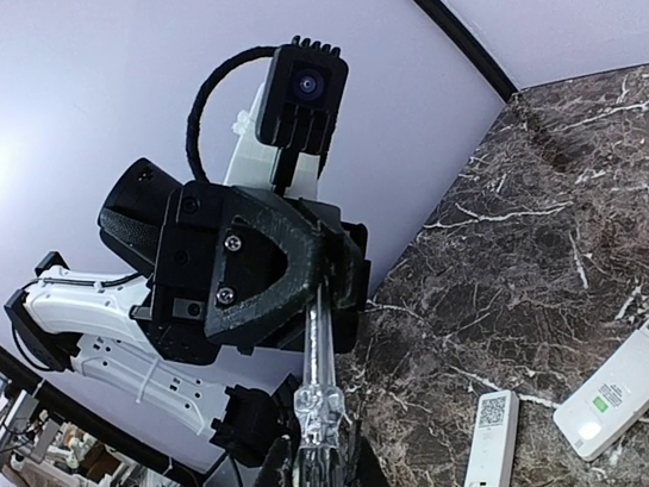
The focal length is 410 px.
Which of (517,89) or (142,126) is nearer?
(142,126)

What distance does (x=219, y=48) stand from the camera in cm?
61.0

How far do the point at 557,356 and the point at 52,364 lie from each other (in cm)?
54.2

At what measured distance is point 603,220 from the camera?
1.234 ft

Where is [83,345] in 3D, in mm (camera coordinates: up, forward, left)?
(-119, 410, 281)

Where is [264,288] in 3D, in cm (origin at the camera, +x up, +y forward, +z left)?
(-1.8, 16.3, 2.4)

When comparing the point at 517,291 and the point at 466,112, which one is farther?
the point at 466,112

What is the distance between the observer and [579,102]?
530 mm

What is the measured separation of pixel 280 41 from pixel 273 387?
2.033 feet

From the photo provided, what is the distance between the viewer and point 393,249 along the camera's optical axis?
0.730m

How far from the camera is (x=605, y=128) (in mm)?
451

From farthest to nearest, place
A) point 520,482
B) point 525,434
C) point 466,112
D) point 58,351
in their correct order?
point 466,112, point 58,351, point 525,434, point 520,482

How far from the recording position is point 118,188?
231 millimetres

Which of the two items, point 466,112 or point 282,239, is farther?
point 466,112

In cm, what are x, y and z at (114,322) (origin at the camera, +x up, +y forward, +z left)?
(-6.8, 31.8, 18.2)

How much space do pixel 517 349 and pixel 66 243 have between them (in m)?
0.654

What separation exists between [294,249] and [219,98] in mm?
579

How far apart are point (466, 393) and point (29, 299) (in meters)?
0.471

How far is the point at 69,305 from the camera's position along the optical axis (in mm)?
335

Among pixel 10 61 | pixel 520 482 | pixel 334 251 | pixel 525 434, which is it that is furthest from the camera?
pixel 10 61

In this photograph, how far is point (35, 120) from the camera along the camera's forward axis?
528 millimetres

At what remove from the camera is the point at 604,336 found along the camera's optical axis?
11.77 inches

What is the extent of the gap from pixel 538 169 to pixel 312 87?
0.466 m
